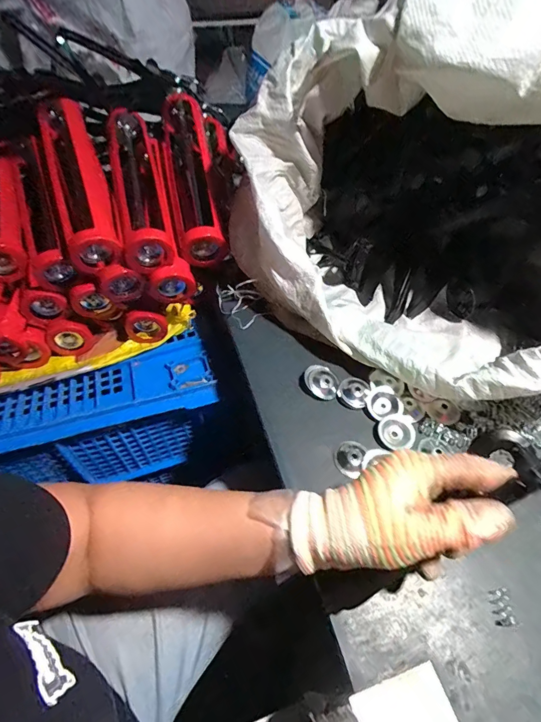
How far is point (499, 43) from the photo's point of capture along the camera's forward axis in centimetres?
27.2

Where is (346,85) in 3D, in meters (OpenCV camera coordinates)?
(0.074, -0.269, 0.374)

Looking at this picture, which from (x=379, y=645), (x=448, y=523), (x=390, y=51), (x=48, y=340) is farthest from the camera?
(x=48, y=340)

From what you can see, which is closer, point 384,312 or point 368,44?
point 368,44

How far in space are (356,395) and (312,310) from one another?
0.098m

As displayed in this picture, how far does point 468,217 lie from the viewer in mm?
428

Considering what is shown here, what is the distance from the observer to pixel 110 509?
29.0cm

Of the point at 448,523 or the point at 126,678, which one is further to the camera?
the point at 126,678

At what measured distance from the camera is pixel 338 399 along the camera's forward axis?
1.258ft

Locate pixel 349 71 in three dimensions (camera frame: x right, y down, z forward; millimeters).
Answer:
(75, -275, 365)

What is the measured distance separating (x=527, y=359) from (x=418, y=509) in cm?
16.7

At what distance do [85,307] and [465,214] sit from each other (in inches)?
18.21

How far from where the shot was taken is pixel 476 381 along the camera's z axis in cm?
31.6

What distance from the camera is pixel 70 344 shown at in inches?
20.32

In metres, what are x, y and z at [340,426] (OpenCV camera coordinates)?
(0.066, 0.062, 0.363)

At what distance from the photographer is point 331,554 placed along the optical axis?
0.239 metres

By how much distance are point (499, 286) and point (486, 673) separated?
34.3 centimetres

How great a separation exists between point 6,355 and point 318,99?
0.463 m

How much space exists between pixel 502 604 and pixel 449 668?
6.0 centimetres

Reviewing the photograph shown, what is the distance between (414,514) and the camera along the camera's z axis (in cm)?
22.5

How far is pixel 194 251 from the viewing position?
0.444 meters

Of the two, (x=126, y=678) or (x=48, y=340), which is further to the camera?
(x=48, y=340)

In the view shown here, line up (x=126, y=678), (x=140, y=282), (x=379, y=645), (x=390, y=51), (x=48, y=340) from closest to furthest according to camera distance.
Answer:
(x=379, y=645)
(x=390, y=51)
(x=126, y=678)
(x=140, y=282)
(x=48, y=340)
